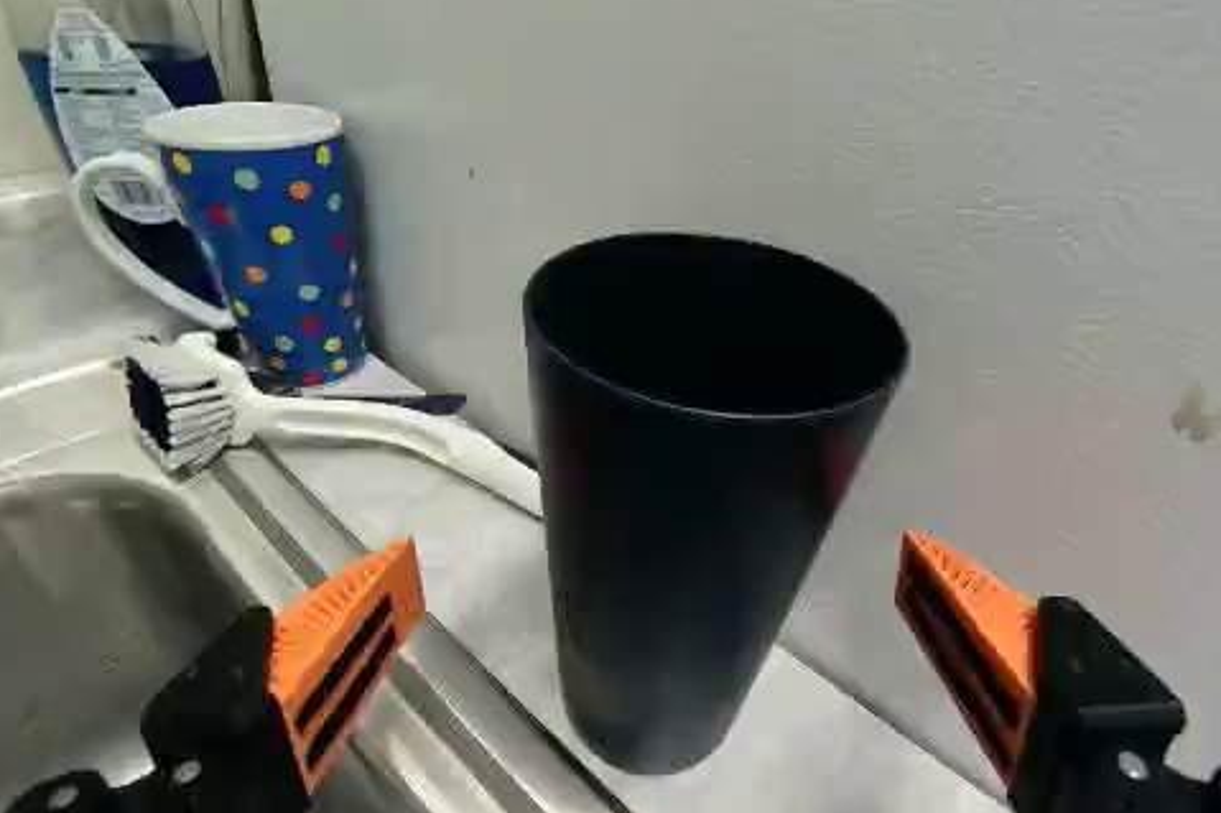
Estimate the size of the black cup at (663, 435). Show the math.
True size: about 13.8 cm
Edge pixels: (559, 652), (756, 244)
Size in the image = sqrt((756 - 559)^2 + (652 - 244)^2) = 453 px
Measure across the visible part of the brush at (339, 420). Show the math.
True size: about 17.1 cm
Edge pixels: (129, 397), (486, 437)
Size in the image = sqrt((486 - 129)^2 + (437 - 397)^2) = 359 px
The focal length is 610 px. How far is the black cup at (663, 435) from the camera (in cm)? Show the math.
Depth = focal length * true size / size in the image = 610 * 13.8 / 453 = 18.6 cm
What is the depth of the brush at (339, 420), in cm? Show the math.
Depth = focal length * true size / size in the image = 610 * 17.1 / 359 = 29.1 cm
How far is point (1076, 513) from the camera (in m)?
0.170
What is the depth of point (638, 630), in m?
0.157
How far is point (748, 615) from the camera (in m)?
0.153
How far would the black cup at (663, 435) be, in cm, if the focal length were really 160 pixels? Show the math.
Depth = focal length * true size / size in the image = 160 * 13.8 / 453 = 4.9 cm
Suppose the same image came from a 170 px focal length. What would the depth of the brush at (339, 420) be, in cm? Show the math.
Depth = focal length * true size / size in the image = 170 * 17.1 / 359 = 8.1 cm
